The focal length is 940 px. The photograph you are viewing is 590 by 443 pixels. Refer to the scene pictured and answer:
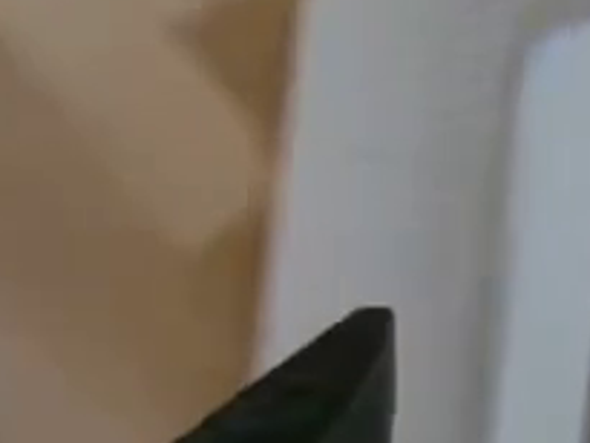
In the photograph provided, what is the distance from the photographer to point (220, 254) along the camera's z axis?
0.28m

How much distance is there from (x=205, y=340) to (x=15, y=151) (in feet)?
0.24

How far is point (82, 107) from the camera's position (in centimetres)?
26.3

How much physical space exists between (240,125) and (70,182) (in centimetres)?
4.9

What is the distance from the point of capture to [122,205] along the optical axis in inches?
10.60

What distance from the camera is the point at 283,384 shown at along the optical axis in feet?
0.27

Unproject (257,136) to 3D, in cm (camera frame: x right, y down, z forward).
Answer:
(-1.0, -2.5, 27.9)

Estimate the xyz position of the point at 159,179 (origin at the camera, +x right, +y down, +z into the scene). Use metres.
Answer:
(-0.036, -0.012, 0.272)

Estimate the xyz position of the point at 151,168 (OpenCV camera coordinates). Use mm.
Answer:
(-38, -15, 271)

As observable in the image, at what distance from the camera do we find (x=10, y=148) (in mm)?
258

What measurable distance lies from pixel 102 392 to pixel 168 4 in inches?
4.32

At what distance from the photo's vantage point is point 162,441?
284mm

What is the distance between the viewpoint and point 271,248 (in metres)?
0.28

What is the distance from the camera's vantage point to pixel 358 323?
0.10 m

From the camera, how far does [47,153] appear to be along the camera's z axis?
0.26 meters
